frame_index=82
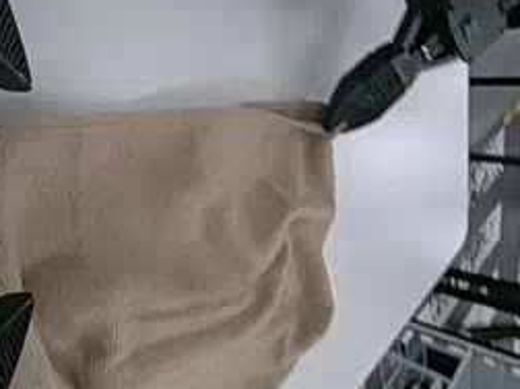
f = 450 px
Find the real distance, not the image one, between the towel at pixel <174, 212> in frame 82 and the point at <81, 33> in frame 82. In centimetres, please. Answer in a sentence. As the crow flies, the towel at pixel <174, 212> in frame 82 to the point at <81, 33> in frame 82 is 13.9 cm.
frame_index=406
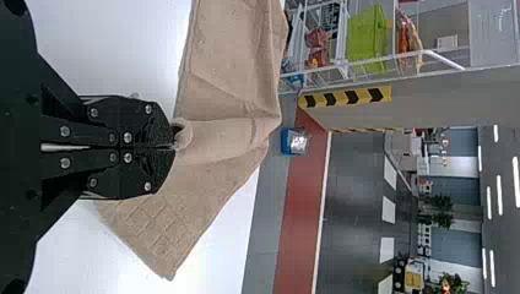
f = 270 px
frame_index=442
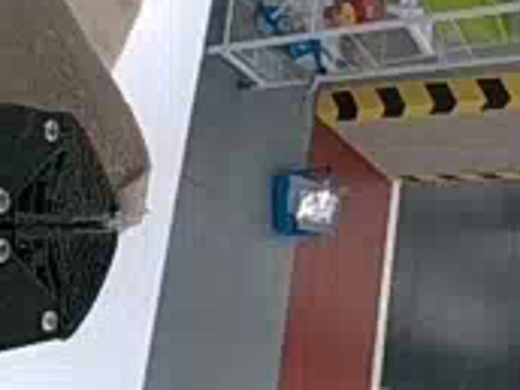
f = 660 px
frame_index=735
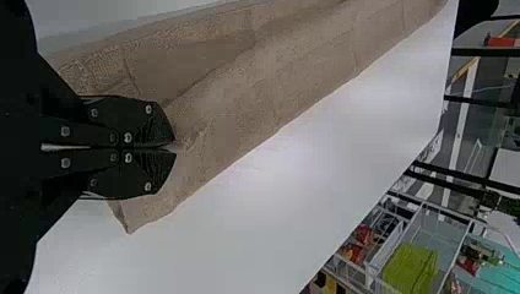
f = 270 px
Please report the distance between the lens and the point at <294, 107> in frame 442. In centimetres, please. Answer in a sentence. The camera sees the point at <294, 107> in frame 442 at a depth of 240.4 cm.
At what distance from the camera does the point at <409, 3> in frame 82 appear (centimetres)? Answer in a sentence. The range from the camera to the point at <409, 3> in frame 82 is 42.0 cm.
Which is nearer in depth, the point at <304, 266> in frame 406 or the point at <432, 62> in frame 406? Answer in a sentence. Looking at the point at <304, 266> in frame 406 and the point at <432, 62> in frame 406, the camera sits closer to the point at <432, 62> in frame 406.
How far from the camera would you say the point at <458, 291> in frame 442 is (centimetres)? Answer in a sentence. The camera depth at the point at <458, 291> in frame 442 is 415.8 cm.
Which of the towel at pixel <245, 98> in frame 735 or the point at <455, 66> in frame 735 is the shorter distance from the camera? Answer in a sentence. Between the towel at pixel <245, 98> in frame 735 and the point at <455, 66> in frame 735, the one more in the foreground is the towel at pixel <245, 98> in frame 735.
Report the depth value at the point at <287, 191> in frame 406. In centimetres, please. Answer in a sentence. The depth of the point at <287, 191> in frame 406 is 230.9 cm.
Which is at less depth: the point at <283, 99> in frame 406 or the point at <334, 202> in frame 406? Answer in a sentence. The nearer to the camera, of the point at <283, 99> in frame 406 and the point at <334, 202> in frame 406, is the point at <283, 99> in frame 406.
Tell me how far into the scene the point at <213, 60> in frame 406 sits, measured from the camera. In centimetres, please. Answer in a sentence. In camera coordinates, the point at <213, 60> in frame 406 has a depth of 45.5 cm.
